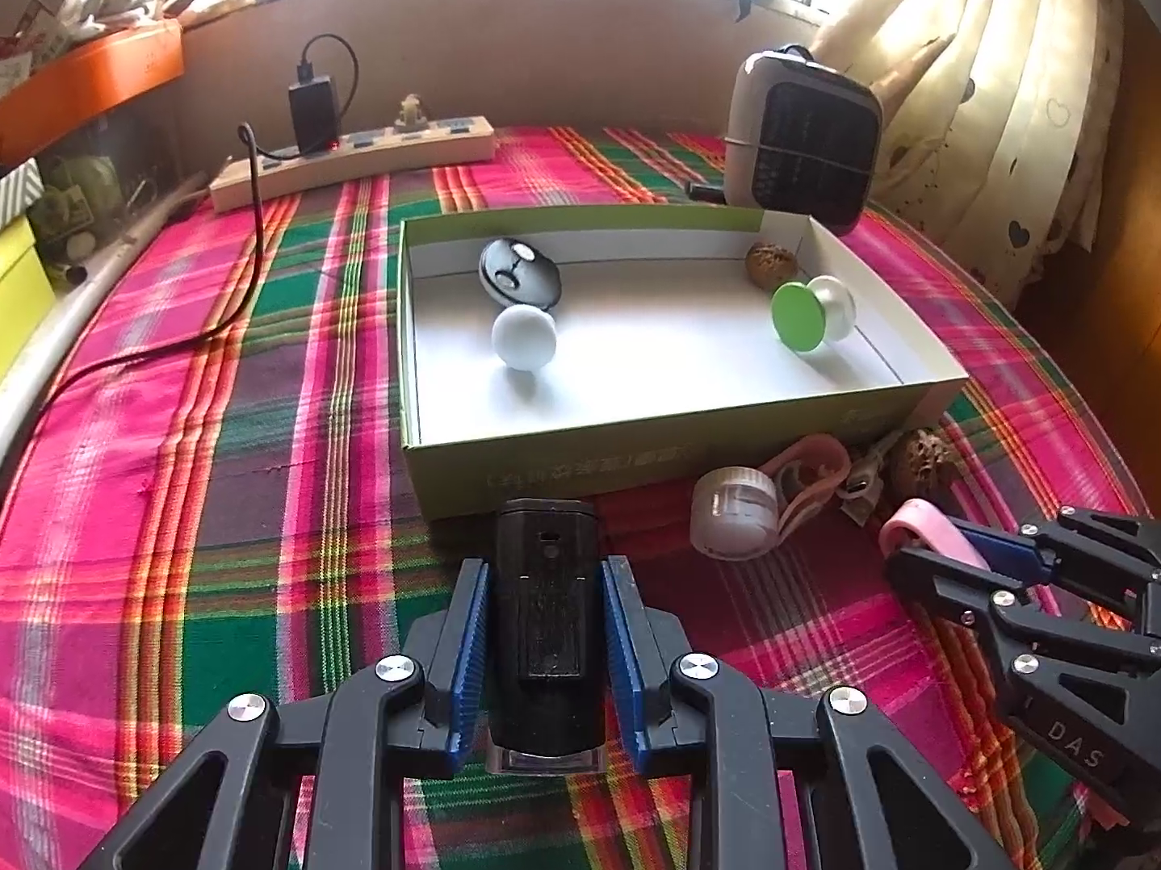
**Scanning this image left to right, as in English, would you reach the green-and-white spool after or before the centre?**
After

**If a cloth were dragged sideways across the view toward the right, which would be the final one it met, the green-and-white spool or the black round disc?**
The green-and-white spool

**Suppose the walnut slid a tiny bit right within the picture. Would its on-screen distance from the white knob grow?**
Yes

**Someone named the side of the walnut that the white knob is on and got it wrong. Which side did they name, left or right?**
Right

